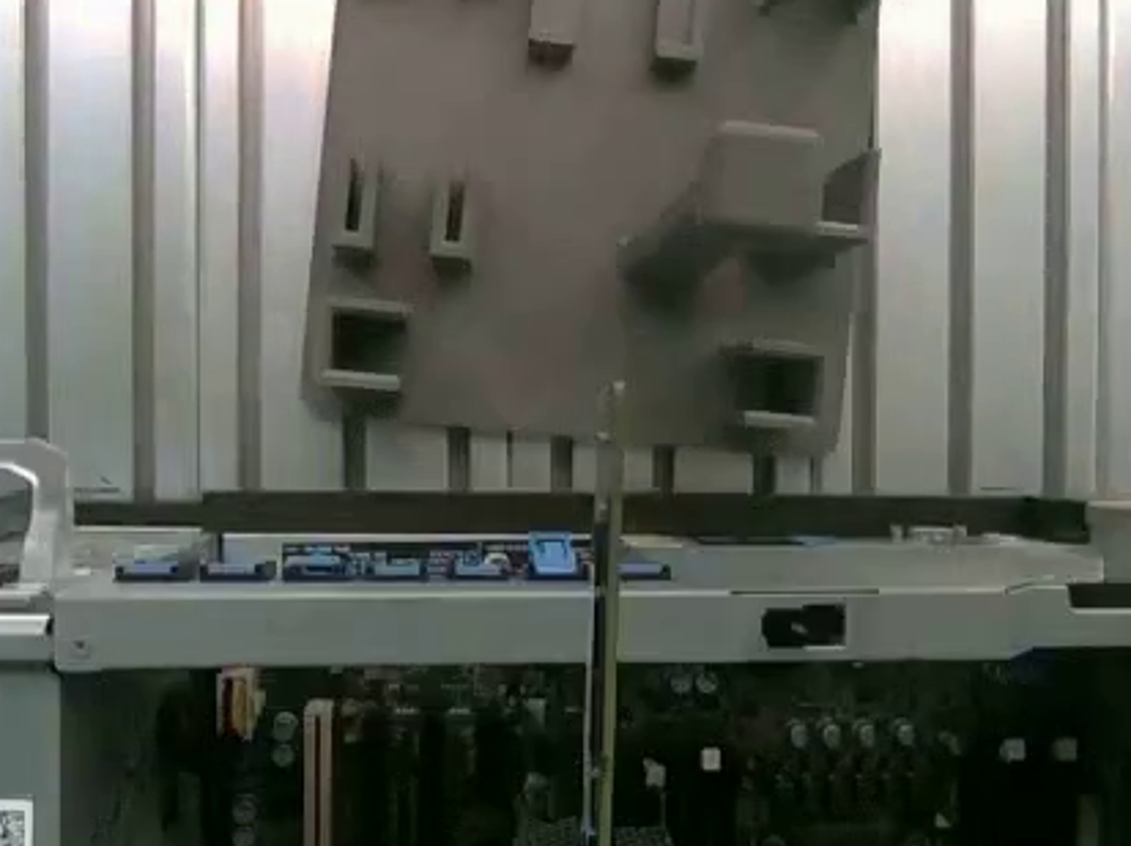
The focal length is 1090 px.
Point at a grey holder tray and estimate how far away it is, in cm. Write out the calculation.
Location: (598, 154)
Edges: (327, 126), (878, 174)
Apparent span = sqrt((878 - 327)**2 + (174 - 126)**2) = 553 px
Real span ~ 20.1 cm
Distance = focal length * real span / apparent span = 1090 * 20.1 / 553 = 39.6 cm
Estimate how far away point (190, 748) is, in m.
0.369
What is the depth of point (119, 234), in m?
0.405
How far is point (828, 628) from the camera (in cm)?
25.5
